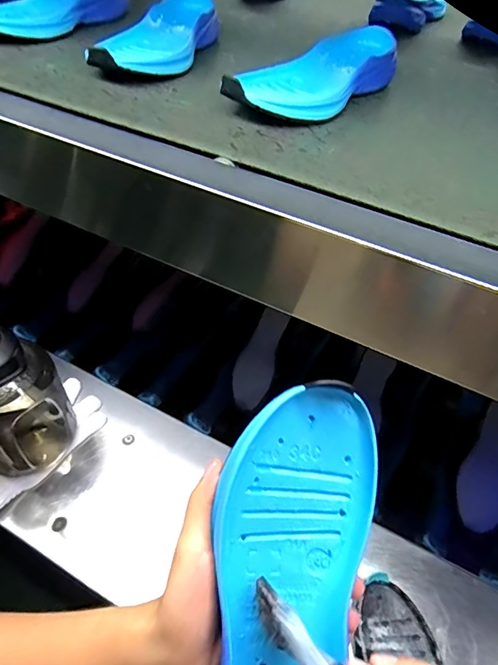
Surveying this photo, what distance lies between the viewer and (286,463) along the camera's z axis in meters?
0.267

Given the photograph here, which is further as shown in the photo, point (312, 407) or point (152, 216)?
point (152, 216)

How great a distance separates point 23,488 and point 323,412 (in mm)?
477

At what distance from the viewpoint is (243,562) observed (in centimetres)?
25.9

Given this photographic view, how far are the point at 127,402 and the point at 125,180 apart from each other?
31.1 cm

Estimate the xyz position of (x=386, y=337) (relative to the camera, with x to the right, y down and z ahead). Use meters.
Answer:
(0.161, 0.006, 0.528)

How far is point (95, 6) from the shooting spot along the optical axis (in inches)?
23.30

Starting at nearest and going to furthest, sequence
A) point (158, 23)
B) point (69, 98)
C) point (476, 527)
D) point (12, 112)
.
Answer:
point (12, 112), point (69, 98), point (158, 23), point (476, 527)

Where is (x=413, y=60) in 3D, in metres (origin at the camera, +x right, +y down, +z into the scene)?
(0.208, -0.344, 0.572)

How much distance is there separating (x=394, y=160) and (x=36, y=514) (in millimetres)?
661

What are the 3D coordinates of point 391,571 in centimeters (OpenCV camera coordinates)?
(17.3, 29.0, 54.8)

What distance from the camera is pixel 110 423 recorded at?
652mm

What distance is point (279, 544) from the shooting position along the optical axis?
26.6cm

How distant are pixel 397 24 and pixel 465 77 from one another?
0.541ft

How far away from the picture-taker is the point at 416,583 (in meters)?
0.542

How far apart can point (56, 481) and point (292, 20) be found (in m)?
0.738

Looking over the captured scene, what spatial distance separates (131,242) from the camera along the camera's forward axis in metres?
0.645

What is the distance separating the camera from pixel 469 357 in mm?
510

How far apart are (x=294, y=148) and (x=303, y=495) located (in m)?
0.297

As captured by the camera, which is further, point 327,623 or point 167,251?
point 167,251

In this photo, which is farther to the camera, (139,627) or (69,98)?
(69,98)

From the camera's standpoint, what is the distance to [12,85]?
45.2 centimetres

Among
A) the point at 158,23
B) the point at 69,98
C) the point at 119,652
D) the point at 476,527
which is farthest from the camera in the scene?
the point at 476,527
